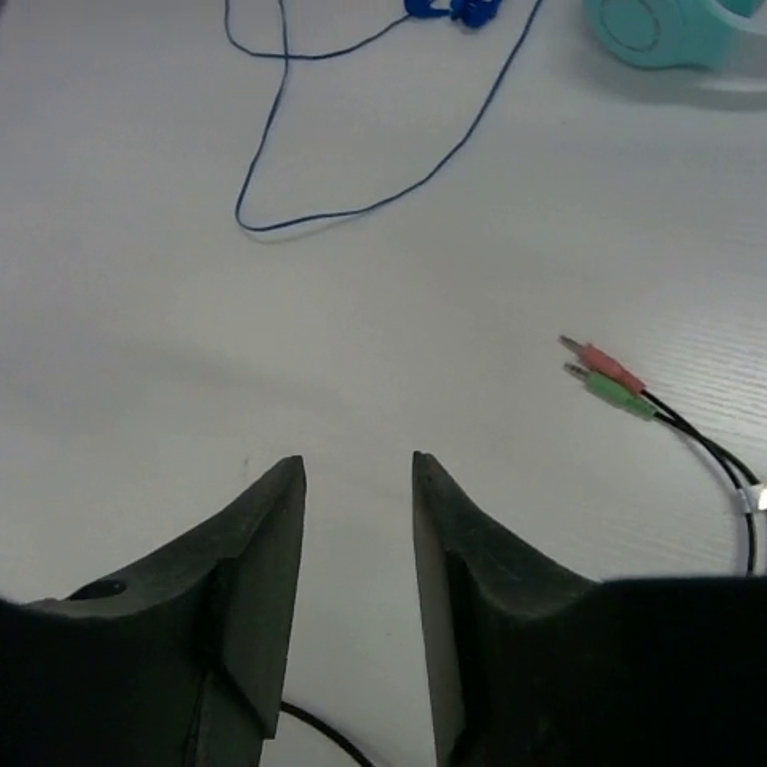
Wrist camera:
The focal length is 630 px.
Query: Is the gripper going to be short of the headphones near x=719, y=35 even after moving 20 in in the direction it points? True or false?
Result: false
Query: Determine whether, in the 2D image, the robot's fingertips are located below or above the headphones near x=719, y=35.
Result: below
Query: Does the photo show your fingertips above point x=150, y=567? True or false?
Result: true
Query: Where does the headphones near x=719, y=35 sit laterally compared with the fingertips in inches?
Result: 6.3 right
